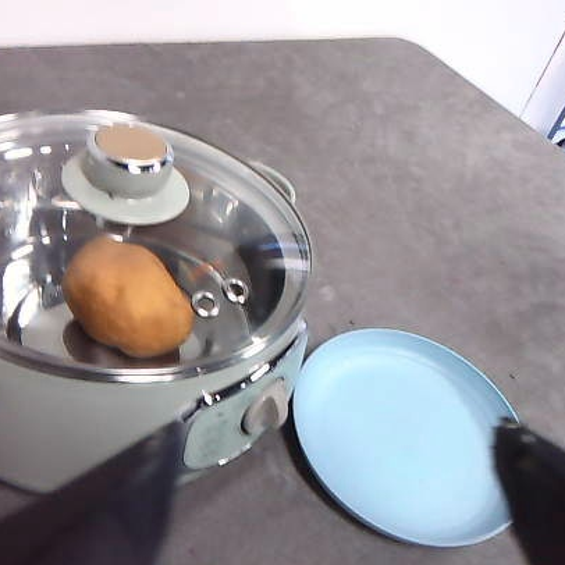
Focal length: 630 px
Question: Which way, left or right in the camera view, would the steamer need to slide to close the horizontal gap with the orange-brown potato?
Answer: Right.

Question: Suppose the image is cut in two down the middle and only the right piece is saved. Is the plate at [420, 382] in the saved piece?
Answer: Yes.

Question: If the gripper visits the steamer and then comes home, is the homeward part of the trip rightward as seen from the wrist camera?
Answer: Yes.

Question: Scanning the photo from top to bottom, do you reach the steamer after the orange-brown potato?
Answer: Yes.

